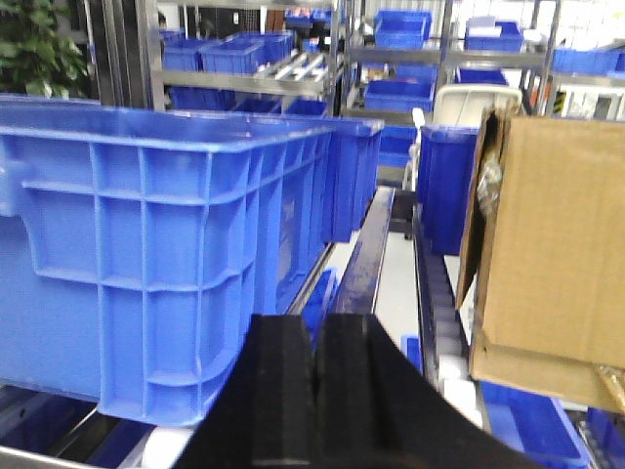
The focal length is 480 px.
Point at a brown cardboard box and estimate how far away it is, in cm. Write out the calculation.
Location: (548, 244)
Edges: (540, 116), (540, 393)
Size in the image = 393 - 116 = 277 px
True size ~ 19.3 cm
Distance from the camera = focal length * true size / size in the image = 480 * 19.3 / 277 = 33.4 cm
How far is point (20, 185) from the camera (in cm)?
25.5
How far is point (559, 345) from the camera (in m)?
0.327
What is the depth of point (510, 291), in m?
0.330
